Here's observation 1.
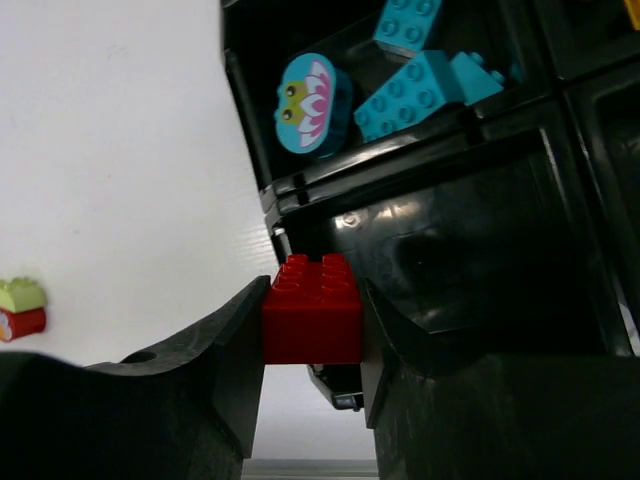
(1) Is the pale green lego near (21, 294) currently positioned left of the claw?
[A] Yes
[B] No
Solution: [A]
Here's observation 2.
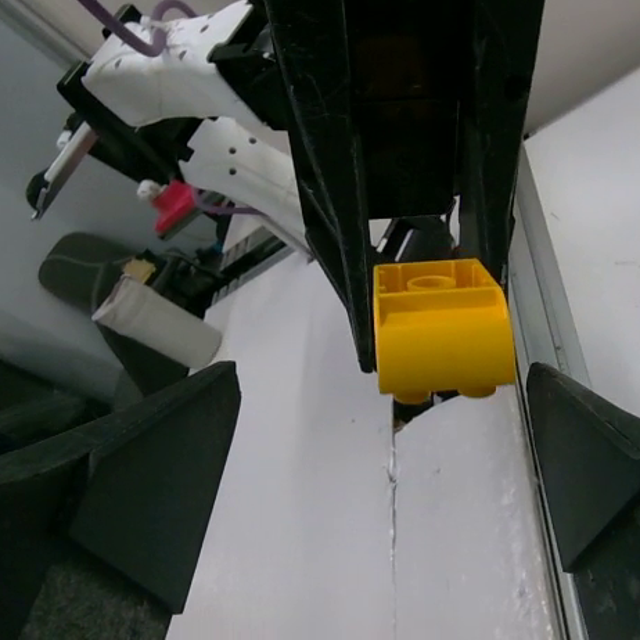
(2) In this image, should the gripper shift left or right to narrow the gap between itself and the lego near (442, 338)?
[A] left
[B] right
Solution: [B]
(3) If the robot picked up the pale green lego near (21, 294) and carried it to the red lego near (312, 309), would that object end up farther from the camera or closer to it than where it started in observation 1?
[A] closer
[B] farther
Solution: [A]
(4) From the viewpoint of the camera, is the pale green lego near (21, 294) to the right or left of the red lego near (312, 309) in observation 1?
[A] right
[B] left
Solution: [B]
